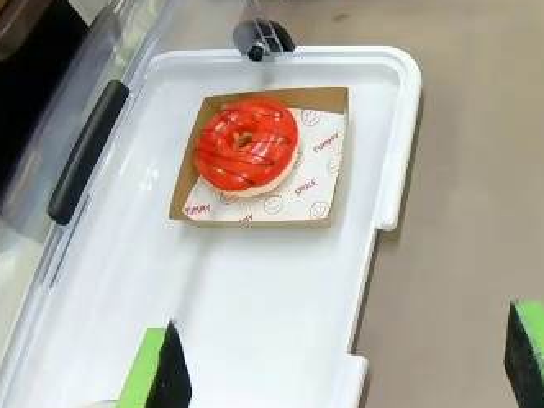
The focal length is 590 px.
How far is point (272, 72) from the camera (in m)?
0.562
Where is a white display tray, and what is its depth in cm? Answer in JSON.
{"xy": [262, 300], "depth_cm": 45.1}
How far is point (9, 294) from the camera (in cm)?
36.7
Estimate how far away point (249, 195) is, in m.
0.488
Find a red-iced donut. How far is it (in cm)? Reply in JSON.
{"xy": [249, 145], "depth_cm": 50.0}
